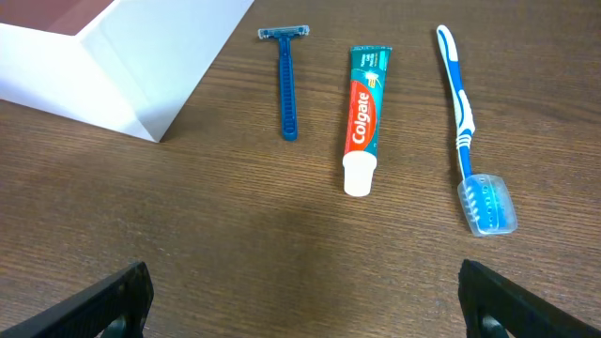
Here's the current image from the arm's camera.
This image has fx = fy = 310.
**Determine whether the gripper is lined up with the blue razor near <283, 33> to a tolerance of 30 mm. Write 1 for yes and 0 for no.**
0

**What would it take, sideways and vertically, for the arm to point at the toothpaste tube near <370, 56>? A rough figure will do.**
58 mm right, 51 mm up

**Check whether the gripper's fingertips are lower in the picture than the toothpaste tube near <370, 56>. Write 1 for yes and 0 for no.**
1

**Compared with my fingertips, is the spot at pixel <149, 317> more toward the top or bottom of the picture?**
bottom

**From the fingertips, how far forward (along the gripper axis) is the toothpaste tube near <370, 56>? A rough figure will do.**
194 mm

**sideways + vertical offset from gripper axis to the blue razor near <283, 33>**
15 mm left, 68 mm up

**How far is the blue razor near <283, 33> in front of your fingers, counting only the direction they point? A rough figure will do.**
234 mm

